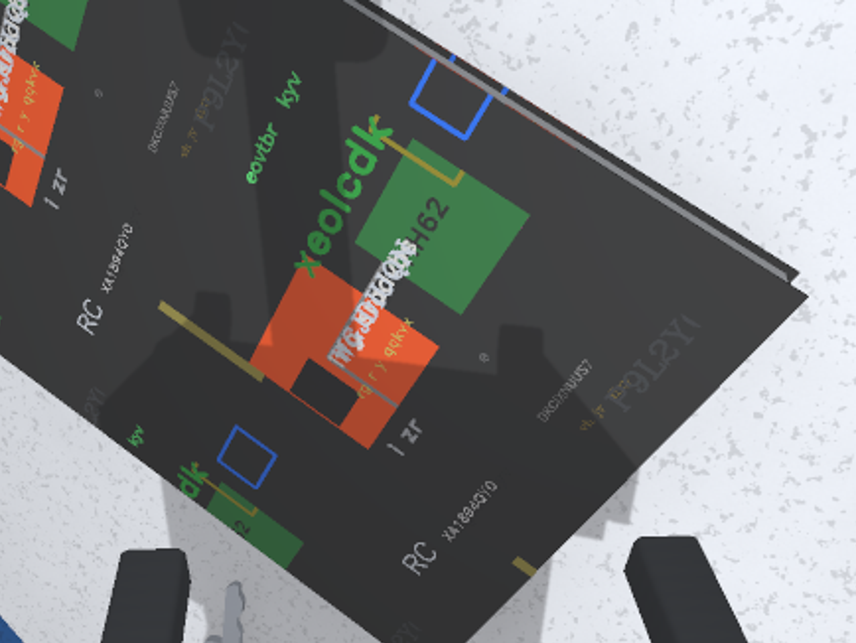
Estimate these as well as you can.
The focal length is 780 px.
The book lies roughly ninety-seven millimetres from the fingertips.
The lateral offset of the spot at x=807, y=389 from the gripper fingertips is ninety-one millimetres to the right.
